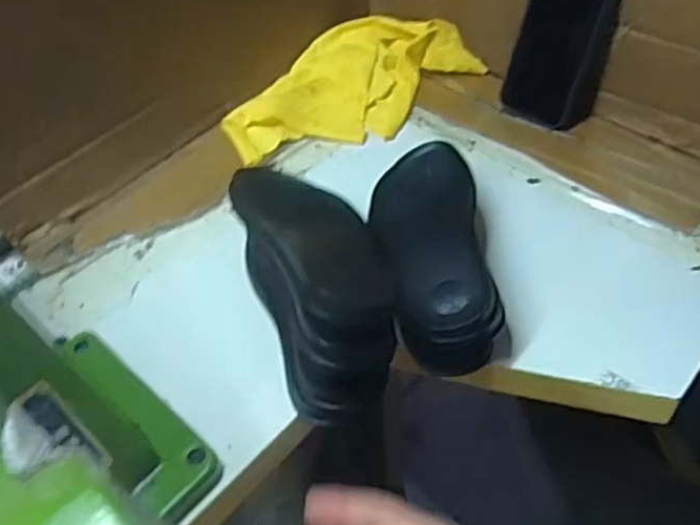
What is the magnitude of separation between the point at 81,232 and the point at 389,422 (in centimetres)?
61.3

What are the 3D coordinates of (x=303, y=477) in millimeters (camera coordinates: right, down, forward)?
(-72, 332, 1035)

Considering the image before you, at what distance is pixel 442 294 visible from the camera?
1.639ft

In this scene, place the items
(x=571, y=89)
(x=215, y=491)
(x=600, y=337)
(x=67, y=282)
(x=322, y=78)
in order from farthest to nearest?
(x=322, y=78)
(x=571, y=89)
(x=67, y=282)
(x=600, y=337)
(x=215, y=491)

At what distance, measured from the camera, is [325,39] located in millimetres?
827

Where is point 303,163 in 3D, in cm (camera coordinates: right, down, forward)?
(-5.0, -10.6, 70.7)

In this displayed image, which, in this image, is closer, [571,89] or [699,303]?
[699,303]

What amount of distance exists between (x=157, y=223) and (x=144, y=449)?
278 millimetres

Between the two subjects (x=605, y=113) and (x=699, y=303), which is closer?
(x=699, y=303)

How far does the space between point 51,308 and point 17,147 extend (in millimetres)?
157

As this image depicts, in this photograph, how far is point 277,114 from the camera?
2.432ft

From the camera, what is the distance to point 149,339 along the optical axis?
564 mm

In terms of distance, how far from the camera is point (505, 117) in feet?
2.416

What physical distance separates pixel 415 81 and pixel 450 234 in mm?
307

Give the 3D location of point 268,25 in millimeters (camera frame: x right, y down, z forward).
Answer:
(-96, -277, 768)

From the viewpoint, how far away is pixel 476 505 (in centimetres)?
122.8

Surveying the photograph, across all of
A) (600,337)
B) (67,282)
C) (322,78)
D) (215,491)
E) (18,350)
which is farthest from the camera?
(322,78)

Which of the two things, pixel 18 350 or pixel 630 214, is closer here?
pixel 18 350

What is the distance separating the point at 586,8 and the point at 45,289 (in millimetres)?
582

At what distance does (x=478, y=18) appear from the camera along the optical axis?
0.775 m

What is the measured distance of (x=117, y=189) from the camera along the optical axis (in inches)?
27.16

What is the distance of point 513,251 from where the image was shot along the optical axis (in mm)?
606

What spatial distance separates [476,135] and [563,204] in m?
0.132
